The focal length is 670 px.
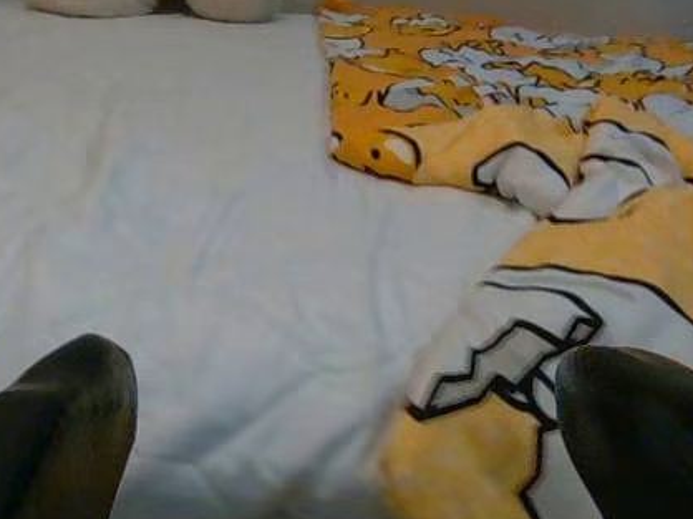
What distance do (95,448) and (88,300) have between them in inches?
13.68

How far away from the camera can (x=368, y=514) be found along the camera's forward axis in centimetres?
35.6

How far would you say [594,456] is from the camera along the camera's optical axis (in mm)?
95

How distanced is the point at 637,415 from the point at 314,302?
344 millimetres

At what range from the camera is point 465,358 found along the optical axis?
37.4 cm

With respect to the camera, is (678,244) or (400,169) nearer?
(678,244)

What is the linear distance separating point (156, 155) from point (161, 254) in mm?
192

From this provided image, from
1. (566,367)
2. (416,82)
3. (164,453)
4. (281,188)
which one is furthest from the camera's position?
(416,82)

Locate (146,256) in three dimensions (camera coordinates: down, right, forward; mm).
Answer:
(-2, -136, 454)

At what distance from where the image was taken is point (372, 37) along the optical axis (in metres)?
1.189

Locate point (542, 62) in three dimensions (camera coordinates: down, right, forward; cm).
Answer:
(-29.9, 29.7, 108.3)

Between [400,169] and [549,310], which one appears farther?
[400,169]

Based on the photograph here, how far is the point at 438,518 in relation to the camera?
33.6cm

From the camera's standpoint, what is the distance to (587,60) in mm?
1166

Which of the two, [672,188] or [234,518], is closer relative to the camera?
[234,518]

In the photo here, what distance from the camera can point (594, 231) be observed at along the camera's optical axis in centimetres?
47.2

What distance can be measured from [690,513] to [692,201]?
1.473 ft

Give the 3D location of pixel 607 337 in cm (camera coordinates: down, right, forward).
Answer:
(4.4, 14.3, 38.3)

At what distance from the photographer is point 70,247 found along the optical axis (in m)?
0.453

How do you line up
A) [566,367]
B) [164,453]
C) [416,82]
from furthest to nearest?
1. [416,82]
2. [164,453]
3. [566,367]

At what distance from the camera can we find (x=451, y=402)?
0.357m

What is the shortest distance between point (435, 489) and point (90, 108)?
0.579 metres

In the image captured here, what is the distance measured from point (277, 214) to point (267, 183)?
0.211ft
